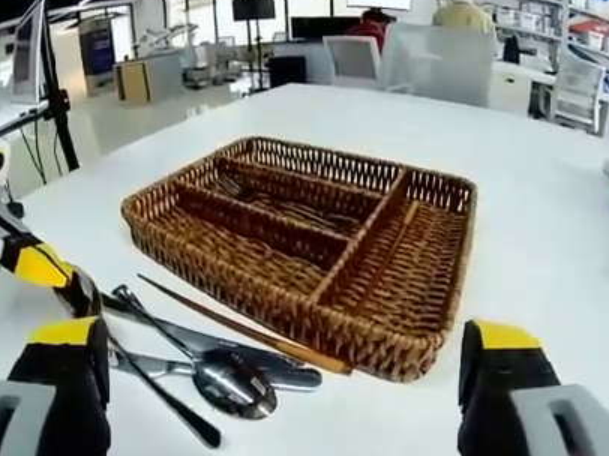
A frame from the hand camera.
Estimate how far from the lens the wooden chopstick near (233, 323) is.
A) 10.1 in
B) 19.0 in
A
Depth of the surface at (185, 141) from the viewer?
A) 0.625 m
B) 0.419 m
A
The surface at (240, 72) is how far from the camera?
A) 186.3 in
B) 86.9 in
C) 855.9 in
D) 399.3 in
A
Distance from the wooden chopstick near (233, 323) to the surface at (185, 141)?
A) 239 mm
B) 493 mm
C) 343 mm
B
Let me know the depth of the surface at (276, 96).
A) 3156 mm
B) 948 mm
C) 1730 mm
B
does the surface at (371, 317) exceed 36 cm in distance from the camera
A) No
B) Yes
A
